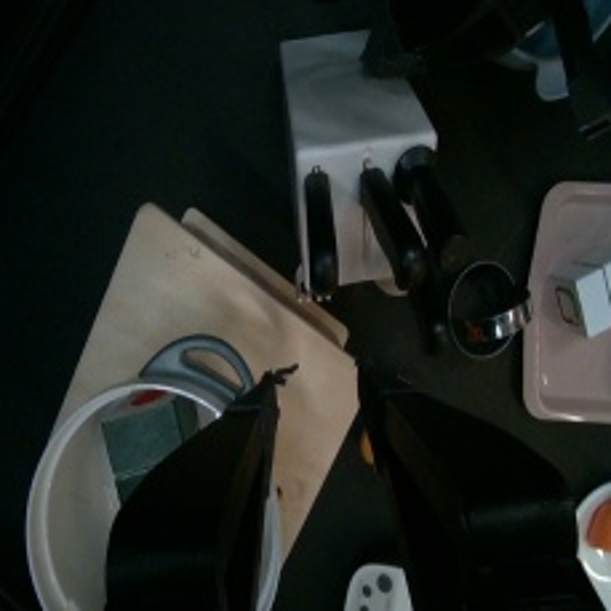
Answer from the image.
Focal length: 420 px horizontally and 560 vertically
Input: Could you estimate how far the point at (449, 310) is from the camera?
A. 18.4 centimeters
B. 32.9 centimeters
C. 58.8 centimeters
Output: B
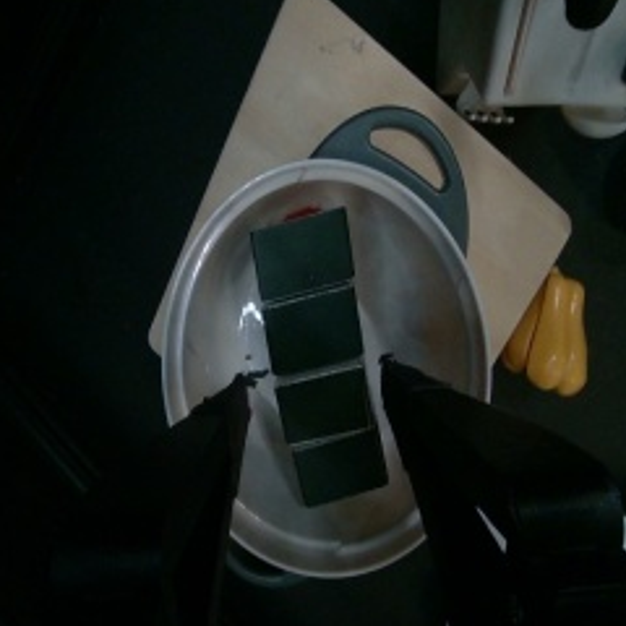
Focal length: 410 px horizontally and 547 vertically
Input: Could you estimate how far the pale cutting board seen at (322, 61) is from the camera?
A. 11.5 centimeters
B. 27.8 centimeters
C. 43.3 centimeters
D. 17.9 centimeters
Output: D
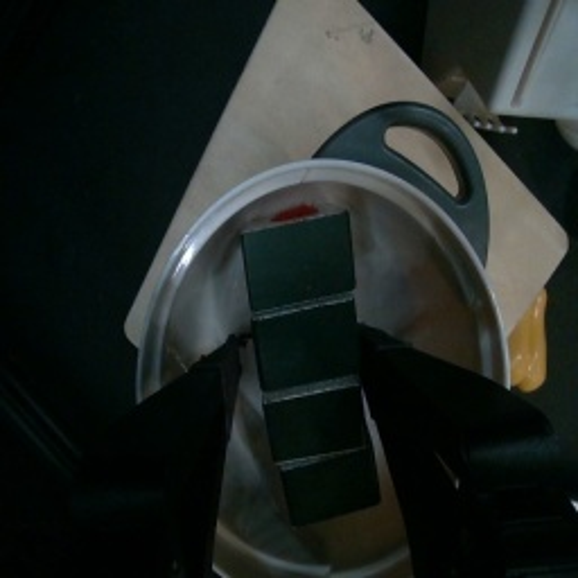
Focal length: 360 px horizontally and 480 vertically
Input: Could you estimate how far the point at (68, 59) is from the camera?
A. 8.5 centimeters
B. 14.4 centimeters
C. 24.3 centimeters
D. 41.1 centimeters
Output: C
